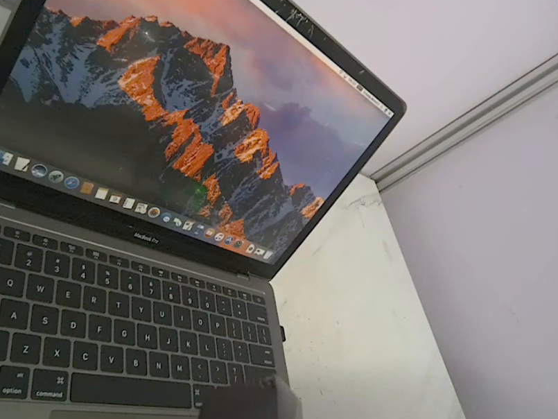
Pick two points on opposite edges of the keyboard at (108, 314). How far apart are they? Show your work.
Actual size ≈ 10.0 cm
Edge pixels: (89, 403), (121, 256)
Apparent size = sqrt((121 - 89)^2 + (403 - 256)^2) = 150 px
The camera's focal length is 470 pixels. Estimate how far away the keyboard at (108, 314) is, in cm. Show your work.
Depth = focal length * actual size / apparent size = 470 * 10.0 / 150 = 31.3 cm
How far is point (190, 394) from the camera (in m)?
0.348
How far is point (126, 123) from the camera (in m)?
0.317
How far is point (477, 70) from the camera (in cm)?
69.4
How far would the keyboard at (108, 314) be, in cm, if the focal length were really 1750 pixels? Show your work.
Depth = focal length * actual size / apparent size = 1750 * 10.0 / 150 = 116.7 cm
